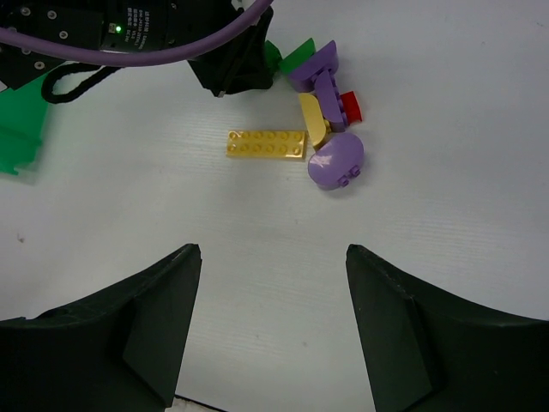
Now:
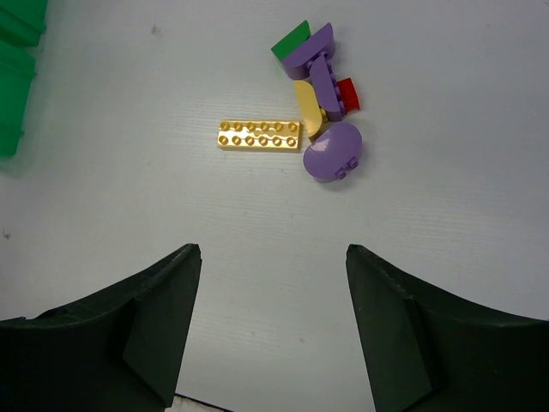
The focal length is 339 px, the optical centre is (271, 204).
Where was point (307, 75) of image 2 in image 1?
[312, 89]
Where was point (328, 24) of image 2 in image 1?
[332, 41]
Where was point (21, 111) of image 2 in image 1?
[40, 121]
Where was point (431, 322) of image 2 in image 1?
on the gripper
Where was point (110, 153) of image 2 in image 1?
[123, 161]
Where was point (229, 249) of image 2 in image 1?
[235, 254]
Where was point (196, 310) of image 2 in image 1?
[201, 313]
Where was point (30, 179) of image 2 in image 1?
[45, 186]
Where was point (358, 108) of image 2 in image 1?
[360, 120]
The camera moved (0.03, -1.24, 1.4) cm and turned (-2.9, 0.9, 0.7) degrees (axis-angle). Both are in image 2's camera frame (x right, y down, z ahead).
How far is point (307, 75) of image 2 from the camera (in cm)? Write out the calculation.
Match in image 1: (312, 89)
Lens distortion: small
With the camera's turn undone = (312, 89) rotated by (2.9, -0.9, -0.7) degrees = (306, 69)
Parallax in y = 69 - 75 = -6 px, too small to triangulate
Estimated depth ≈ 36.3 cm
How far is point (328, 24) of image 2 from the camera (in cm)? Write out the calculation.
Match in image 1: (332, 41)
Lens distortion: small
With the camera's turn undone = (332, 41) rotated by (2.9, -0.9, -0.7) degrees = (326, 19)
Parallax in y = 19 - 24 = -5 px, too small to triangulate
Estimated depth ≈ 34.4 cm
